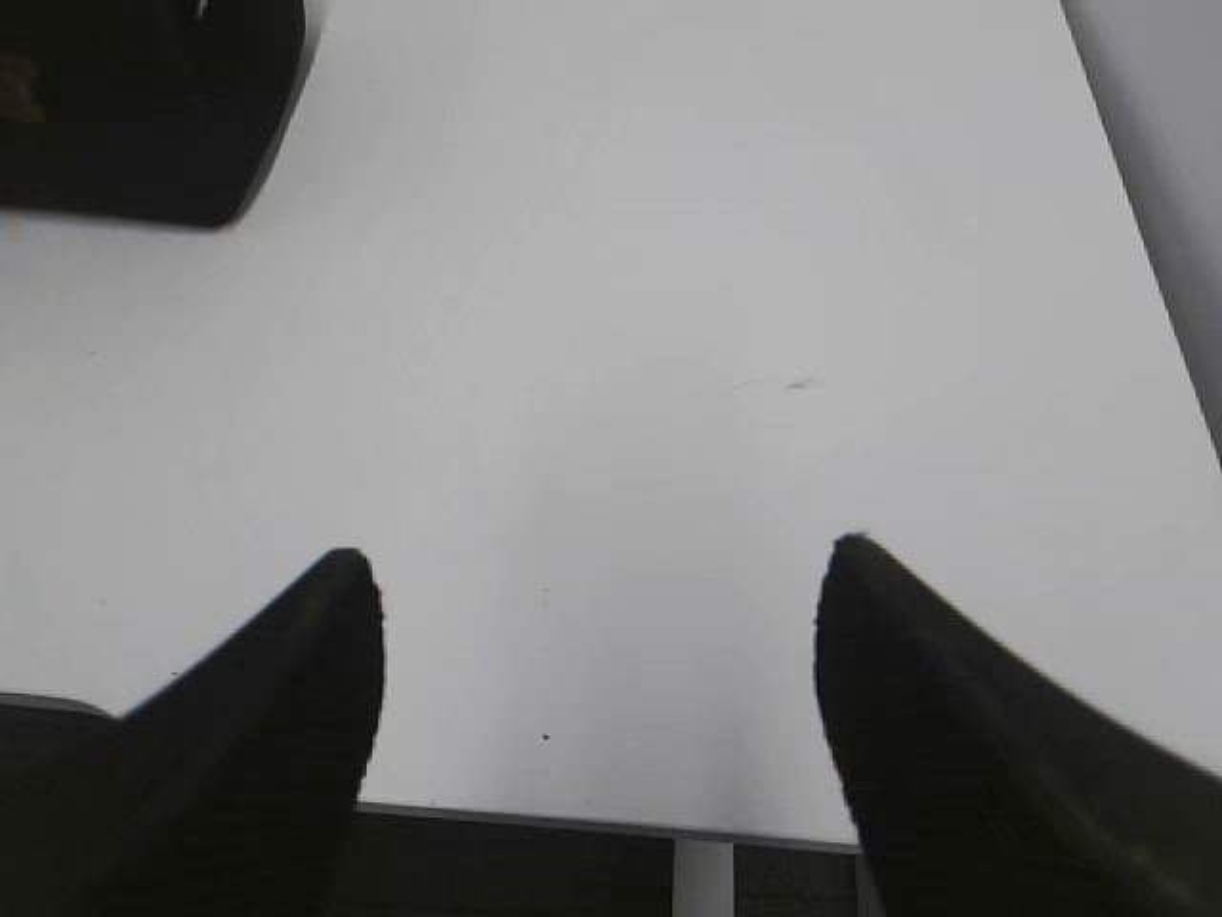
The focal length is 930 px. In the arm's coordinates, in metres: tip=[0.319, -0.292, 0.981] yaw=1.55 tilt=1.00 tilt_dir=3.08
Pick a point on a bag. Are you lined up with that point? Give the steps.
Bag: at (155, 107)
Spot straight below the gripper: (554, 872)
Error right in the picture ≈ -0.178 m
Error up in the picture ≈ 0.294 m
Picture right, in the arm's axes = (cos(yaw), sin(yaw)) = (cos(1.55), sin(1.55)) = (0.021, 1.000)
Picture up, in the arm's axes = (-sin(yaw), cos(yaw)) = (-1.000, 0.021)
Move = error right × picture right + error up × picture up = -0.178 × (0.021, 1.000) + 0.294 × (-1.000, 0.021) = (-0.298, -0.172) m
New position = tip + move = (0.319, -0.292) + (-0.298, -0.172) = (0.021, -0.464) m
Distance to move = √((-0.298)² + (-0.172)²) = 0.344 m
Lined up (within 0.02 m)? 0.344 ≥ 0.02, so no
